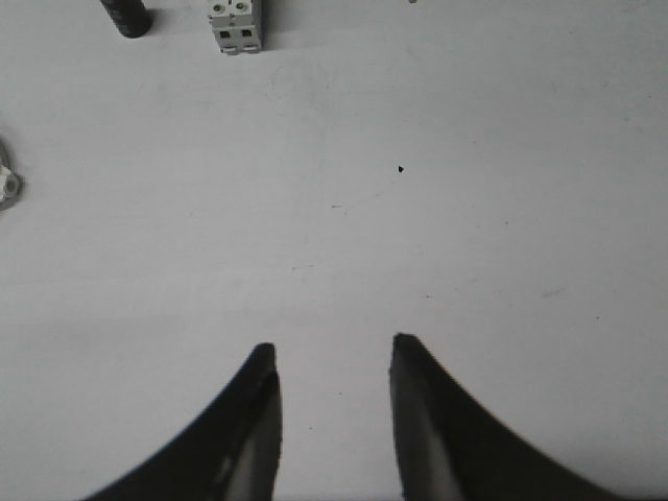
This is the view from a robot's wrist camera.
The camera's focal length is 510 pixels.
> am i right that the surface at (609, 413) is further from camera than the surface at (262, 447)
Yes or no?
Yes.
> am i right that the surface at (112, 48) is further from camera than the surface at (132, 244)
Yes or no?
Yes.
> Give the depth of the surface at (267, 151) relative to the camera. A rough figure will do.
~407mm.
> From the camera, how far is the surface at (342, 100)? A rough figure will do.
~420mm.
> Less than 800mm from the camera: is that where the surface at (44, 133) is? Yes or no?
Yes.
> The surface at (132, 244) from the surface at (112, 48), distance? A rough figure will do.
~190mm.
